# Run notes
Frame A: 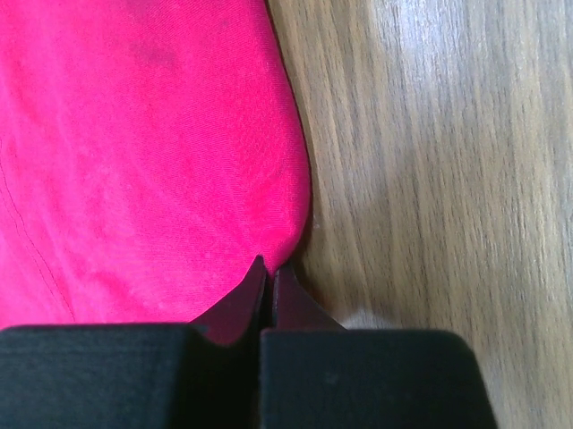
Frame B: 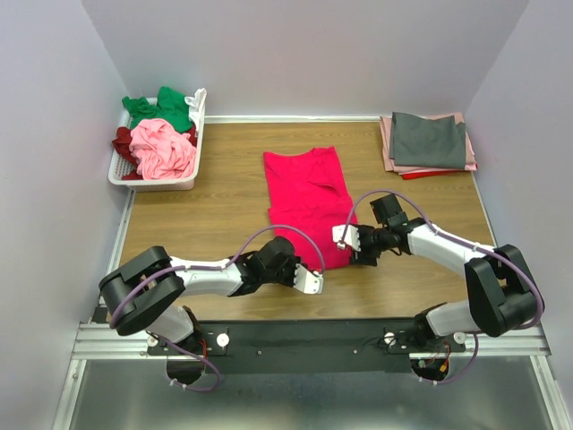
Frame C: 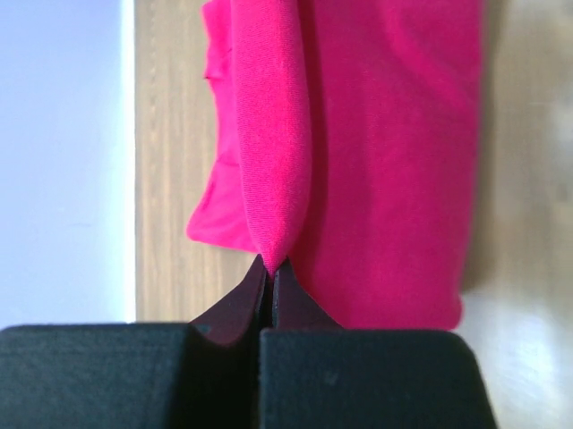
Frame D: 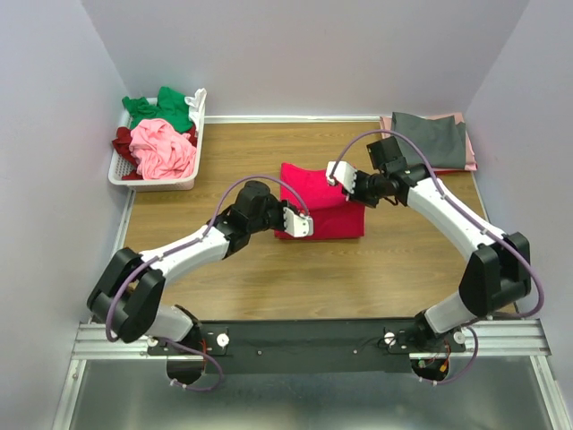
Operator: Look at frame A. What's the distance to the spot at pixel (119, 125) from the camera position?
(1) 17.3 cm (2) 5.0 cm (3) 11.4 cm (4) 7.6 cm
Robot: (1)
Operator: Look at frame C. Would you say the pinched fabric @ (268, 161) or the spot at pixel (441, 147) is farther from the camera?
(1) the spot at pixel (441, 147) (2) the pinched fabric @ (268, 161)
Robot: (1)
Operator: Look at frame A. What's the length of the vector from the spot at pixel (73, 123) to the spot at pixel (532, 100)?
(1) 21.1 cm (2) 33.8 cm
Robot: (1)
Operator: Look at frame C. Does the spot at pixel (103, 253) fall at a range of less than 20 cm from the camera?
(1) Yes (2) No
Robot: (2)
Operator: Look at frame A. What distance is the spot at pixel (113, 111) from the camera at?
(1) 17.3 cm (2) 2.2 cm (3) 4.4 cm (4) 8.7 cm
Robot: (1)
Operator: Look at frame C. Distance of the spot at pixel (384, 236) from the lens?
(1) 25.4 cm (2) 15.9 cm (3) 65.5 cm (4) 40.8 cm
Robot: (2)
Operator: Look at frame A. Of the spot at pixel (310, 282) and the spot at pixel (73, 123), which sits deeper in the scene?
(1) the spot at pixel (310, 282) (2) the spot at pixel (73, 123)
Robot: (2)
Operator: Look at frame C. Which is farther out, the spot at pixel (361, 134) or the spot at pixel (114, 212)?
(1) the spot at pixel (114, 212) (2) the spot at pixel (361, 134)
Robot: (1)
